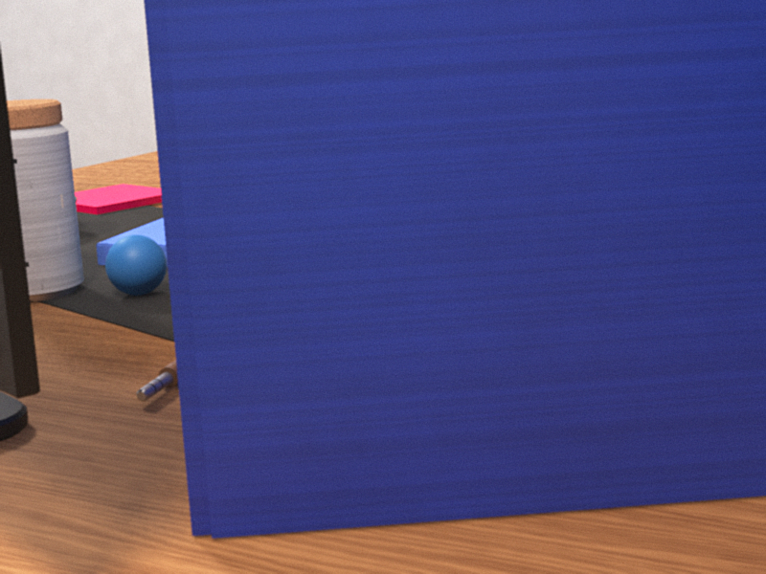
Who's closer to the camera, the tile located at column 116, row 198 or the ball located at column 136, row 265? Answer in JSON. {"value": "ball"}
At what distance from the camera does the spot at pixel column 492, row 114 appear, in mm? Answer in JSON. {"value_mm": 458}
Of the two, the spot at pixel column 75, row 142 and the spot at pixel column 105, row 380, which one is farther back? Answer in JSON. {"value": "spot at pixel column 75, row 142"}
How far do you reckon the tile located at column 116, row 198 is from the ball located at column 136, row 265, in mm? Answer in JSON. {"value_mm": 405}
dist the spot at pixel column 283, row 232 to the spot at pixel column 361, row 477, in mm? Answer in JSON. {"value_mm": 95}
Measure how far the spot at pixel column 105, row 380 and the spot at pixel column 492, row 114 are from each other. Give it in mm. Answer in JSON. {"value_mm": 317}
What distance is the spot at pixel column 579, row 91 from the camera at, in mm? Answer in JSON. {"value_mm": 458}
